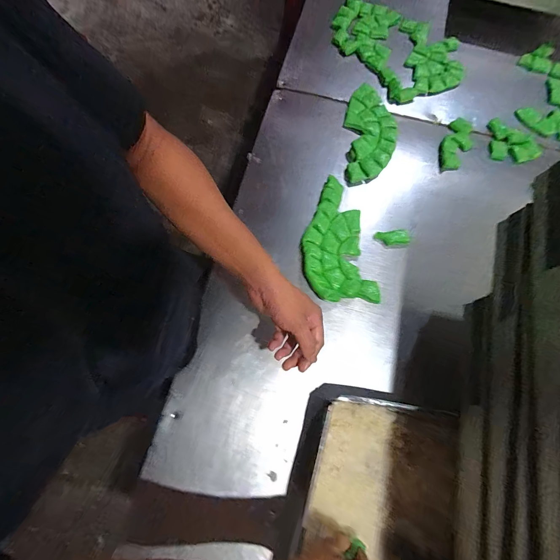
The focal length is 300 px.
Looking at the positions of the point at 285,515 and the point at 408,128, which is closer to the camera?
the point at 285,515

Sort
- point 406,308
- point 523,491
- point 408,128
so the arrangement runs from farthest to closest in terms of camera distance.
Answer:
point 408,128 → point 406,308 → point 523,491

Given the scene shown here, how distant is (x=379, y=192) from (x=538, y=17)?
0.76m

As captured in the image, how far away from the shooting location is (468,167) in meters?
0.70

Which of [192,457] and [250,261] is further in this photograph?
[192,457]

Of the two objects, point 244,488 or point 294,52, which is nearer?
point 244,488

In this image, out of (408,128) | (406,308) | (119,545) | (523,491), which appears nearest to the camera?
(523,491)

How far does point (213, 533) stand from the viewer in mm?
463

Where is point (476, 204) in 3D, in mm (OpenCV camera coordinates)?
(431, -165, 646)

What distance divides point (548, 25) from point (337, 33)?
602 mm

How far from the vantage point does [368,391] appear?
0.52m

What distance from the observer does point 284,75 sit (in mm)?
770

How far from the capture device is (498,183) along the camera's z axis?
0.67m

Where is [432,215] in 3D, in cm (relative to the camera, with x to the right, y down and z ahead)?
(33.3, -14.1, 64.4)

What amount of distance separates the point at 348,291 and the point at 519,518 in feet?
1.24

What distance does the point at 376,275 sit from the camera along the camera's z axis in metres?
0.60

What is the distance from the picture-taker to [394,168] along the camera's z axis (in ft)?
2.20

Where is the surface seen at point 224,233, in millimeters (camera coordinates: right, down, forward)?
(-70, -58, 373)

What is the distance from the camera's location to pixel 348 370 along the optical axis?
1.772 feet

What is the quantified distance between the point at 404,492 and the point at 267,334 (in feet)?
1.09

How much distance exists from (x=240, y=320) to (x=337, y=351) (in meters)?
0.19

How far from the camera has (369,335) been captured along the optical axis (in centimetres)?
56.3

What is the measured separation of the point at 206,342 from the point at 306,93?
0.67 m
